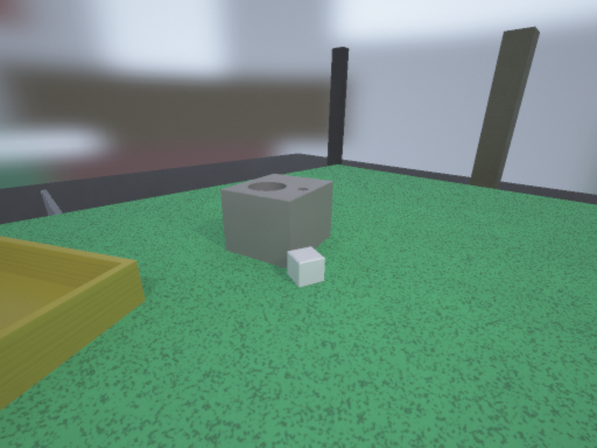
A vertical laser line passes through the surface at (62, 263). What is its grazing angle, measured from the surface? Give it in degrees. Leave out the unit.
0

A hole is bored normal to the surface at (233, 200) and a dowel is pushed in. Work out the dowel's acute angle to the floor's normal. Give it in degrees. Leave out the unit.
90

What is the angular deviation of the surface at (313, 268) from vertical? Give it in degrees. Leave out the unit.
0

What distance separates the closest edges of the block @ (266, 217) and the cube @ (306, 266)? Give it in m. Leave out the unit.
0.007

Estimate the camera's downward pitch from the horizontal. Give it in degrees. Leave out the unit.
21

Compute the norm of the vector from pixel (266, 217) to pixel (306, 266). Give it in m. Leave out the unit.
0.057

